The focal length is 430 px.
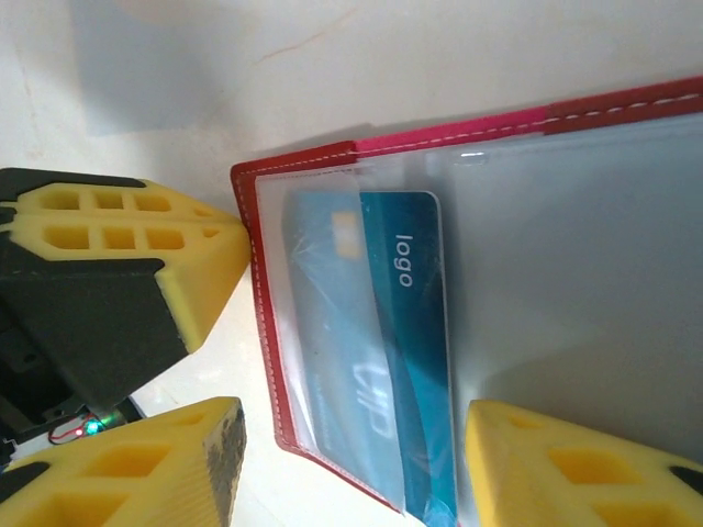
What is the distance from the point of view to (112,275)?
10.7 centimetres

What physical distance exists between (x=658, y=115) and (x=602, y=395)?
0.166 feet

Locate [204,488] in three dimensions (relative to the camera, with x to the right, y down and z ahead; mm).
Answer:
(-24, 37, 71)

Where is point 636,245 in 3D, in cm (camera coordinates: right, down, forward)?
(4.8, -0.3, 7.2)

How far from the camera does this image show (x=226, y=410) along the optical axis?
3.24 inches

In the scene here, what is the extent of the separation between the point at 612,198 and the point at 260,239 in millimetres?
102

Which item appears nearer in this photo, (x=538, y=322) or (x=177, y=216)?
(x=538, y=322)

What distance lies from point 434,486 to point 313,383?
5.0cm

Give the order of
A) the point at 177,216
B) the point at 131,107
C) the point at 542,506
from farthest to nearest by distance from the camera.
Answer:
the point at 131,107, the point at 177,216, the point at 542,506

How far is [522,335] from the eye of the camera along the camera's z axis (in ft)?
0.29

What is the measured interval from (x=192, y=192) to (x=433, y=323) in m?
0.12

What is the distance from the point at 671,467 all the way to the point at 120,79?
0.23 metres

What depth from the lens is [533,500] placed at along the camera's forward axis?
0.202 ft

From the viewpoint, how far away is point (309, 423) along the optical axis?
0.502 ft

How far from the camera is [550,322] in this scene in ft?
0.28

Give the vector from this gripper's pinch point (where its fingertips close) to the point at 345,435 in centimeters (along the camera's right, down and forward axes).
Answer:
(-0.3, 2.2, 4.4)

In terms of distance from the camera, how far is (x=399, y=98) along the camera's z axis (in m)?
0.10

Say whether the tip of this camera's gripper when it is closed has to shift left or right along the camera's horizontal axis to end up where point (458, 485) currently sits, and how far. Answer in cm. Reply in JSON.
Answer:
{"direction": "right", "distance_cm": 2.6}

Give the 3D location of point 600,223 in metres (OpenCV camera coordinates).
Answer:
(0.044, -0.007, 0.075)

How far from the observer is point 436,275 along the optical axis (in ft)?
0.31

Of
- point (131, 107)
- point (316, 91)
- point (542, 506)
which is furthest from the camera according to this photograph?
point (131, 107)

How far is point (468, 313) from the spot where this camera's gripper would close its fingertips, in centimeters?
3.4

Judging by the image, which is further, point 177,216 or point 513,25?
point 177,216

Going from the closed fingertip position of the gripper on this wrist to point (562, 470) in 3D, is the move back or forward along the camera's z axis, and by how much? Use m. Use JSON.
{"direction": "back", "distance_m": 0.023}

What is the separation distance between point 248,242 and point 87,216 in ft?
0.16

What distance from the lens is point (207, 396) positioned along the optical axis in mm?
219

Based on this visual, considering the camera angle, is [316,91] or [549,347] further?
[316,91]
